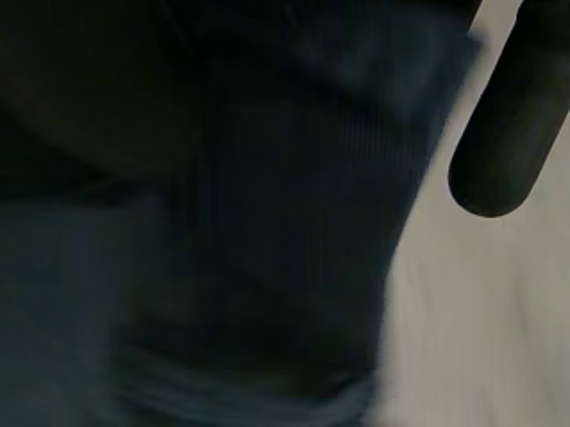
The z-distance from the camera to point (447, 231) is 60.3 cm.
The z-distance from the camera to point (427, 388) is 61.5 cm.
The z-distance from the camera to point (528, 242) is 58.0 cm.
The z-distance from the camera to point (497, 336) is 59.1 cm.
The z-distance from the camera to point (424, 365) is 61.5 cm.
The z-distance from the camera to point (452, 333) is 60.5 cm.
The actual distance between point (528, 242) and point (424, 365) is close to 13.8 cm.
